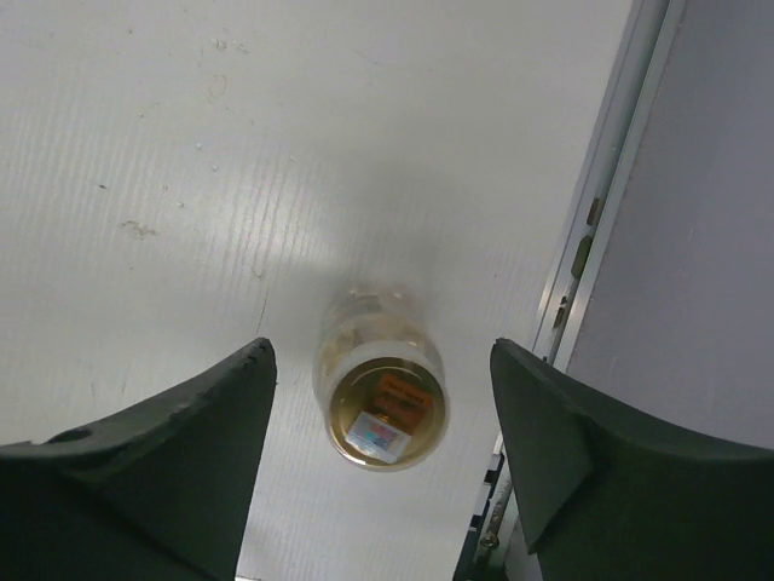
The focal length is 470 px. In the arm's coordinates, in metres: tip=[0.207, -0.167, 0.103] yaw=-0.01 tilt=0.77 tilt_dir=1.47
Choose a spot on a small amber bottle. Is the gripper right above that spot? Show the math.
Small amber bottle: at (380, 404)
Going straight down, the gripper lands at: (382, 345)
Gap right in the picture ≈ -0.002 m
Gap up in the picture ≈ -0.019 m
Picture right, in the arm's axes = (cos(yaw), sin(yaw)) = (cos(-0.01), sin(-0.01)) = (1.000, -0.010)
Picture up, in the arm's axes = (-sin(yaw), cos(yaw)) = (0.010, 1.000)
Move = gap right × picture right + gap up × picture up = -0.002 × (1.000, -0.010) + (-0.019) × (0.010, 1.000) = (-0.002, -0.019) m
Target = tip + move = (0.207, -0.167) + (-0.002, -0.019) = (0.205, -0.186) m
Distance to move = √((-0.002)² + (-0.019)²) = 0.019 m
Lined up (within 0.02 m)? 0.019 < 0.02, so yes
